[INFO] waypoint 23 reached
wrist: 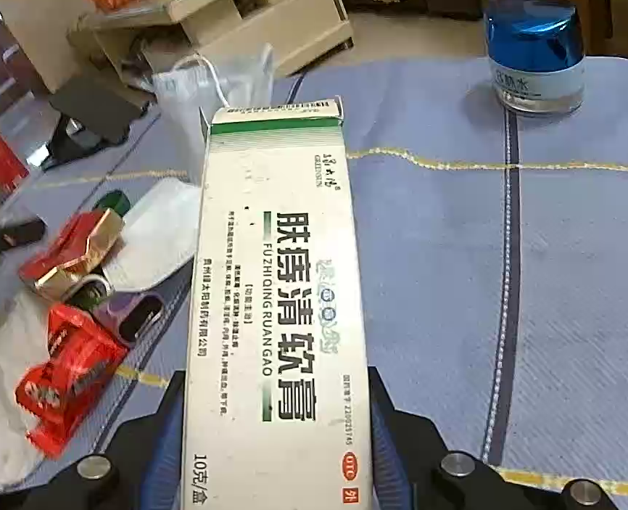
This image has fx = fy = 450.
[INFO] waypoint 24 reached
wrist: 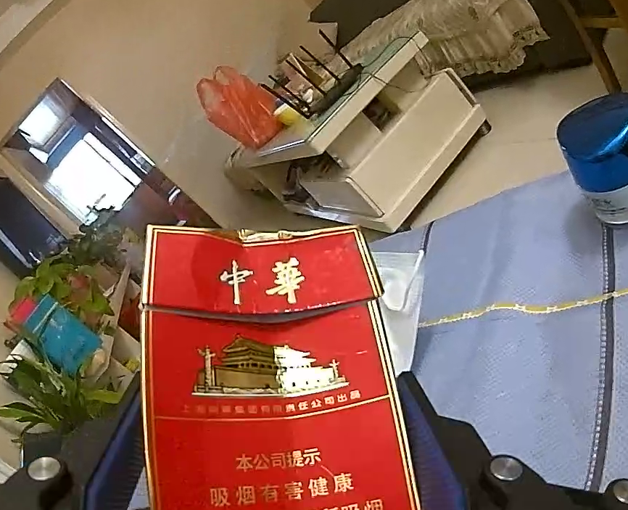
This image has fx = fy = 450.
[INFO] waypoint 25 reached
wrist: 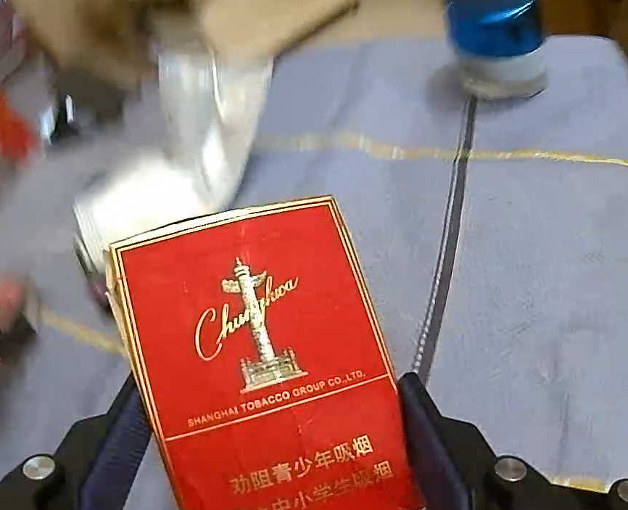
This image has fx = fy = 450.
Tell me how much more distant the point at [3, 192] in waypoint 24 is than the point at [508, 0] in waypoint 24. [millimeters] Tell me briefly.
by 615 mm
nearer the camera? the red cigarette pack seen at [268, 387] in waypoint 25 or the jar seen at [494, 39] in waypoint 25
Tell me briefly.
Pretty sure it's the red cigarette pack.
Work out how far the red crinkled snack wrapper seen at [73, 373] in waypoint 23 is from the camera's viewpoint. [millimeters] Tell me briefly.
Close to 185 mm.
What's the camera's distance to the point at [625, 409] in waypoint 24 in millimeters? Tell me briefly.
It's roughly 161 mm from the lens.
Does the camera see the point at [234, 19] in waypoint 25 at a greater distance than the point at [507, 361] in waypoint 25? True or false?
true
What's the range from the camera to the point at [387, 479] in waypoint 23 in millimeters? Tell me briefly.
It's 84 mm away.
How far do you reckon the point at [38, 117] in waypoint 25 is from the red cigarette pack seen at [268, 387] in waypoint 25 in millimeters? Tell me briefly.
It comes to 2864 mm.
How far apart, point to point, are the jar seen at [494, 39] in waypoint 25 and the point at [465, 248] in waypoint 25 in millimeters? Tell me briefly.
Straight line: 128 mm.
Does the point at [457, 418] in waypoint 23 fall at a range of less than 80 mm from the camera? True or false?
false
